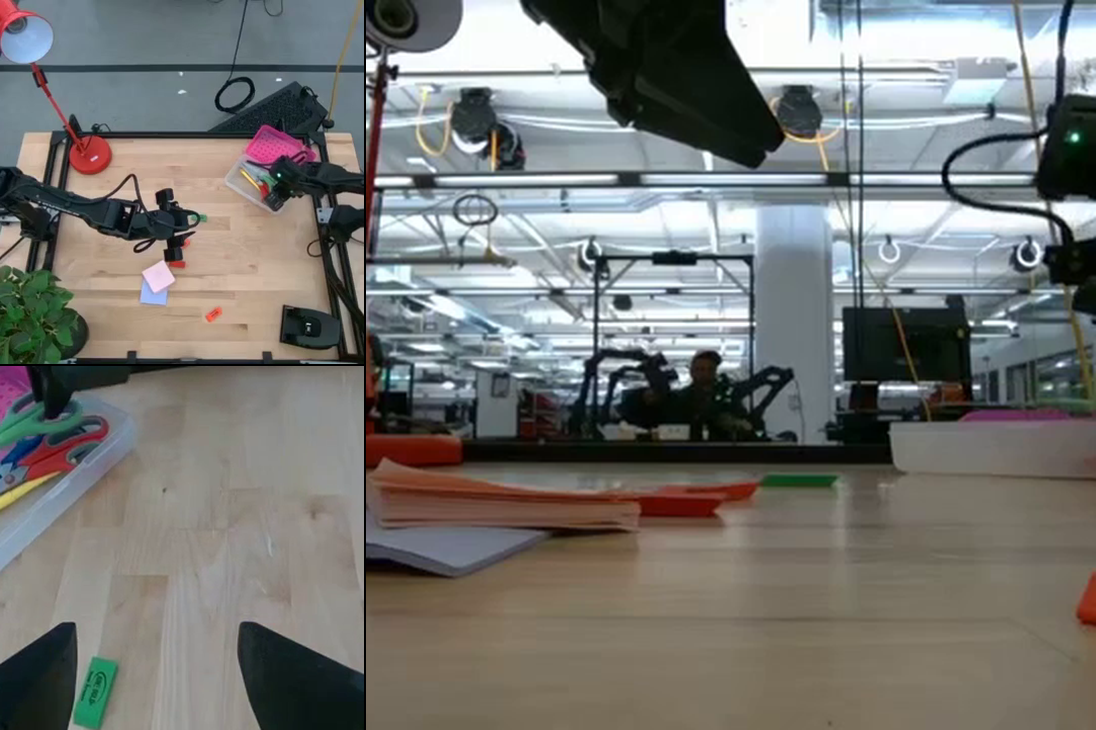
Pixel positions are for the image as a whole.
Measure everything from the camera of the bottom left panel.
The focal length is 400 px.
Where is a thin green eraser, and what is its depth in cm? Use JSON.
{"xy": [93, 692], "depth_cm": 28.5}
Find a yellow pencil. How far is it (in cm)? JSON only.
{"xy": [9, 498], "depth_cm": 40.0}
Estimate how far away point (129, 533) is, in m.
0.359
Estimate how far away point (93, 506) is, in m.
0.386
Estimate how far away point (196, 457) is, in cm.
38.7
